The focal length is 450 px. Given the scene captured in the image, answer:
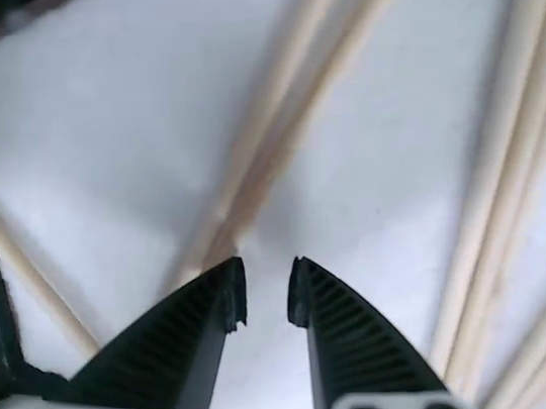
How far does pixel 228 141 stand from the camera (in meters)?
0.121

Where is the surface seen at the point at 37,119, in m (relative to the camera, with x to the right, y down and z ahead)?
(-0.062, -0.022, 0.121)

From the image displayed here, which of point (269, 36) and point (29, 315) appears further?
point (29, 315)

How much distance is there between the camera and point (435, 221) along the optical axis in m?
0.125

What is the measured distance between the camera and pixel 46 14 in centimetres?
10.9

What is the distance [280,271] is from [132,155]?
55 millimetres

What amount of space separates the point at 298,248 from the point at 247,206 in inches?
0.79

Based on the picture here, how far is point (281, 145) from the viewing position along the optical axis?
0.396 ft

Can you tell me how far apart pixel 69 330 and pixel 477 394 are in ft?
0.454

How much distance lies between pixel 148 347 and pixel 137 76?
6.6 cm

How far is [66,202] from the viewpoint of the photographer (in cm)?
13.3

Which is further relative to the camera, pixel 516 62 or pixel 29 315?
pixel 29 315

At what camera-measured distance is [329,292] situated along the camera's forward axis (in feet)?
0.380

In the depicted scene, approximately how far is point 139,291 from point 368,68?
9.6 centimetres

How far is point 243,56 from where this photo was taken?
11.0 cm

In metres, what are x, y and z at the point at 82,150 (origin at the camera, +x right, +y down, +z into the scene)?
(-0.052, -0.015, 0.125)

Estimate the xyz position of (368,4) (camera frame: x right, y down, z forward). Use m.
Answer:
(0.022, -0.045, 0.104)

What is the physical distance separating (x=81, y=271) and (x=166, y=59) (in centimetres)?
7.3

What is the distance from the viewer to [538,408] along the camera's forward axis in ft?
0.505

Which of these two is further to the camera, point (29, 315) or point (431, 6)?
point (29, 315)

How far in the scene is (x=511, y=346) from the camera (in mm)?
142
